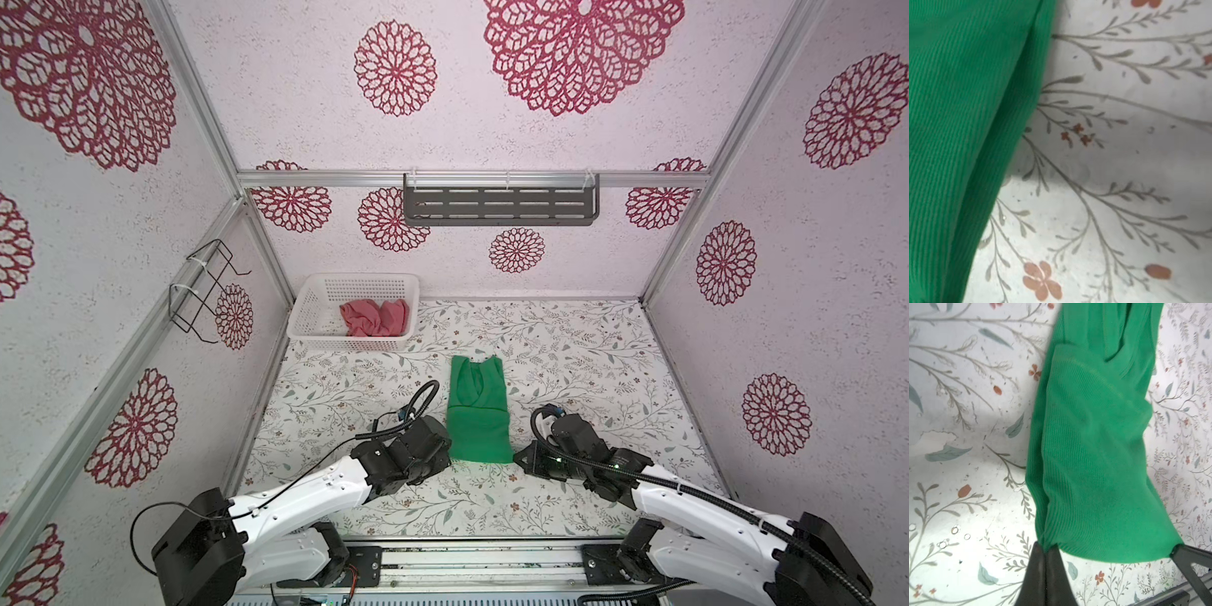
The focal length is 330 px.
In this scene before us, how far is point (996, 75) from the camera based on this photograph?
5.26 inches

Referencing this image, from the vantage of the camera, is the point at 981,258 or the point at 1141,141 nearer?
the point at 1141,141

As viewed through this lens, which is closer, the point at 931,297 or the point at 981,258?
the point at 931,297

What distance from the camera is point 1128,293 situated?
0.153 metres

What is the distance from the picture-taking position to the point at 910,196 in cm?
9.7

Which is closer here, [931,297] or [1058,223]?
[931,297]

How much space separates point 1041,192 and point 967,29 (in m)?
0.077

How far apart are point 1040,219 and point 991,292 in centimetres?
4.8

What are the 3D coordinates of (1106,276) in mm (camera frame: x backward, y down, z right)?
(-155, 49, 16)

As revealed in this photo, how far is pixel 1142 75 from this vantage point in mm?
146

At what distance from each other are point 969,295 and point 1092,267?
70 millimetres

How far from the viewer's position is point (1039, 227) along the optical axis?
0.163 meters

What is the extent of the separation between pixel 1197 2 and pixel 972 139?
0.091 meters

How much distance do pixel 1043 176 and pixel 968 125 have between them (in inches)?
2.07

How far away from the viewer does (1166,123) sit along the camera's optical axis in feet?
0.475

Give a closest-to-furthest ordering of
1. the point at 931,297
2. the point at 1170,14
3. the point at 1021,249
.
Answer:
1. the point at 931,297
2. the point at 1170,14
3. the point at 1021,249

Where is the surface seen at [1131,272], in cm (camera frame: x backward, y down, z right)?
(-15.2, 4.5, 2.5)

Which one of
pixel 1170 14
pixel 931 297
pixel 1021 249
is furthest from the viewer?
pixel 1021 249

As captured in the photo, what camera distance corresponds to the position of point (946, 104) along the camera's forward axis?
0.396 feet

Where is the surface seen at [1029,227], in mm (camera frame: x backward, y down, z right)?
(-164, 34, -16)

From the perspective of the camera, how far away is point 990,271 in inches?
6.80

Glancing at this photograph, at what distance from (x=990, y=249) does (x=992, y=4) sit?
11.3 cm

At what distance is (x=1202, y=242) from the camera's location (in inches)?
5.68
